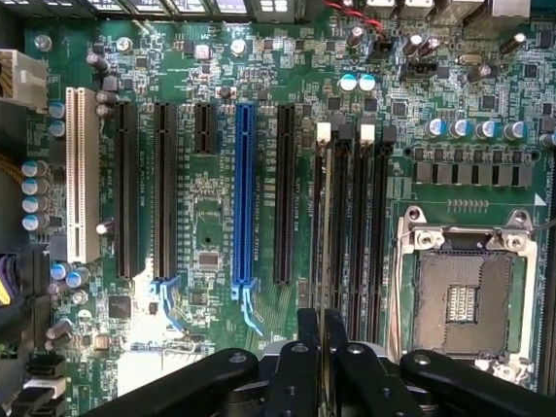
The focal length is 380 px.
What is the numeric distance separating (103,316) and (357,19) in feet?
0.670

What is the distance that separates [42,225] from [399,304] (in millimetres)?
184

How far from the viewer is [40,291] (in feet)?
0.648

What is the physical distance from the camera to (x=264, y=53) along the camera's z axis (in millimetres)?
193

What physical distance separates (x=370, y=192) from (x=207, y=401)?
0.439 feet

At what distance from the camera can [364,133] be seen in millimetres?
176

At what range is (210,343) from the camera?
20.7cm

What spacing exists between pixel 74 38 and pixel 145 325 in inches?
6.05

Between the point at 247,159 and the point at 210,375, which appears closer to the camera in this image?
the point at 210,375

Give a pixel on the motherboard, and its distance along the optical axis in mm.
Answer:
(203, 248), 203 mm

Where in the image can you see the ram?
(326, 259)

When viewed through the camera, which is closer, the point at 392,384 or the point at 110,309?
the point at 392,384

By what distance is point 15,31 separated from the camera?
0.194 meters

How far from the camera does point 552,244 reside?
195 mm

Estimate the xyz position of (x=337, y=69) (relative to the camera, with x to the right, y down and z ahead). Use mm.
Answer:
(30, -71, 192)

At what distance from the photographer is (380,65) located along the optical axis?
7.51 inches

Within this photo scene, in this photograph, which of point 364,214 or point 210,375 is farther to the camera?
point 364,214

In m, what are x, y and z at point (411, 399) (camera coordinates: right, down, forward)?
(0.029, 0.041, 0.081)

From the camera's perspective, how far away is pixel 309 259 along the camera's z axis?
0.657 ft
